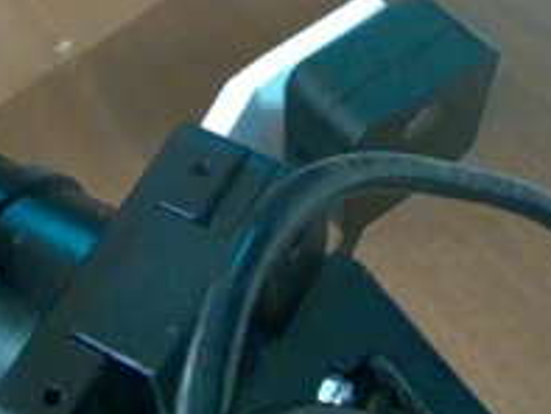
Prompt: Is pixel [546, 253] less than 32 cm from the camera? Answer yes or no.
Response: no

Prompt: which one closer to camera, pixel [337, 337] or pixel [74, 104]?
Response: pixel [337, 337]

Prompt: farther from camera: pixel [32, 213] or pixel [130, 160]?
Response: pixel [130, 160]

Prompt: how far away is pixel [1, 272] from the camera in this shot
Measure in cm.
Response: 16.8 cm

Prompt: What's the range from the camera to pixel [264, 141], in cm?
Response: 19.7 cm

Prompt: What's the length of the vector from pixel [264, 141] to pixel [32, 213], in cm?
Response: 5.3 cm

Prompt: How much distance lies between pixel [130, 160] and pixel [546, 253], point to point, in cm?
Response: 38.6 cm

